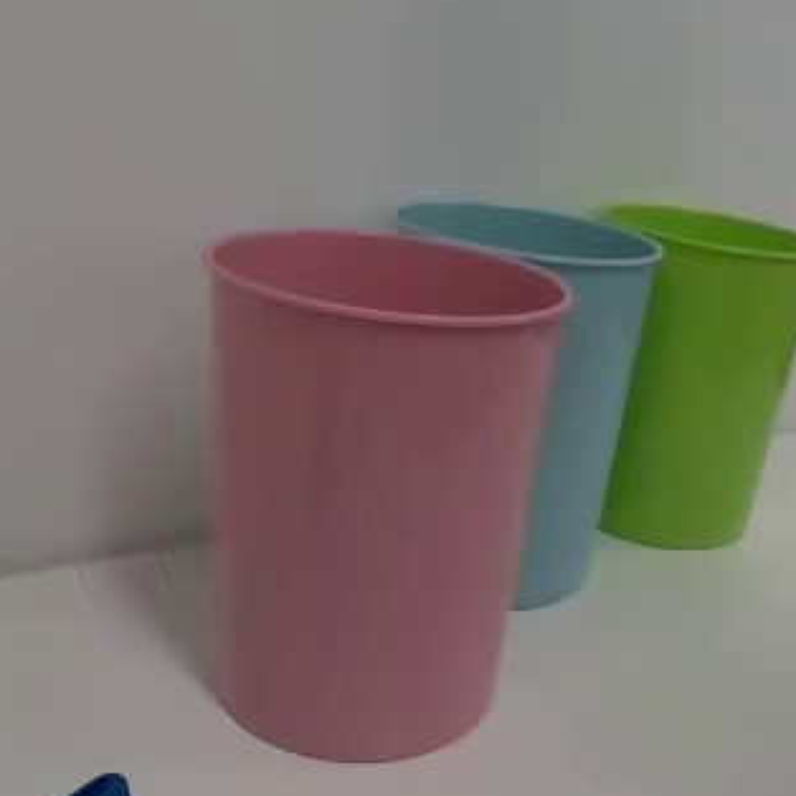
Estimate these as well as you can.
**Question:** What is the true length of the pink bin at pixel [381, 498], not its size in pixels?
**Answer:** approximately 27.0 cm

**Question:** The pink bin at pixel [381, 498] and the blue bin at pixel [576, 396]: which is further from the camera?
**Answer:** the blue bin

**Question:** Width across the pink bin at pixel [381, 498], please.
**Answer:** approximately 14.2 cm

